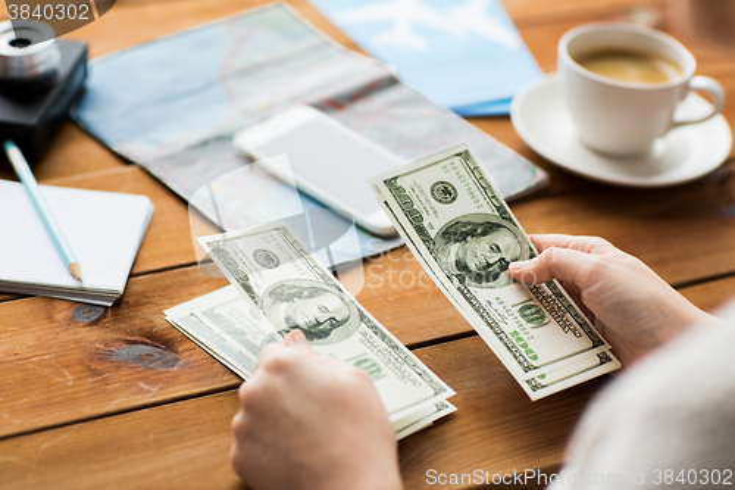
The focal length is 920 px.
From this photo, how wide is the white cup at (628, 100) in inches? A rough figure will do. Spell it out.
three inches
